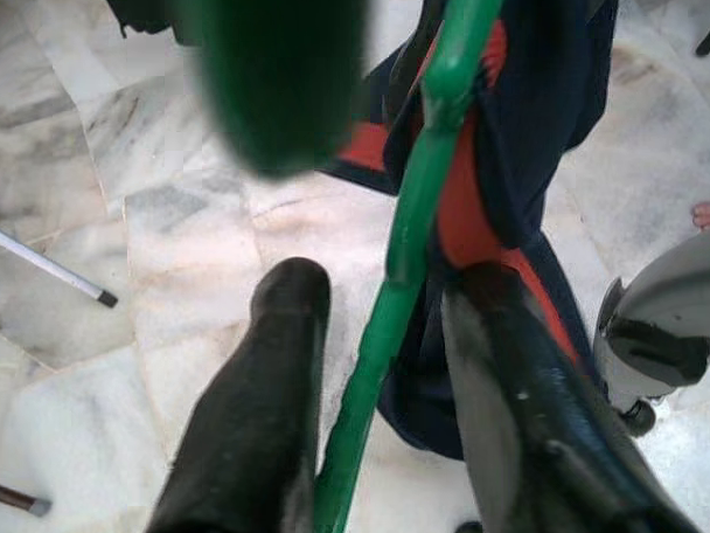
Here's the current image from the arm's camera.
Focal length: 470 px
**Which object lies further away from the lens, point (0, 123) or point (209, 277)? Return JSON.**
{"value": "point (0, 123)"}

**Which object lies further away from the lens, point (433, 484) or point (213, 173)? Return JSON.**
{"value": "point (213, 173)"}

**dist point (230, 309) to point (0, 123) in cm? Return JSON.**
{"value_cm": 82.4}

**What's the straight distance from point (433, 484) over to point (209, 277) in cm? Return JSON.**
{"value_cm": 54.8}

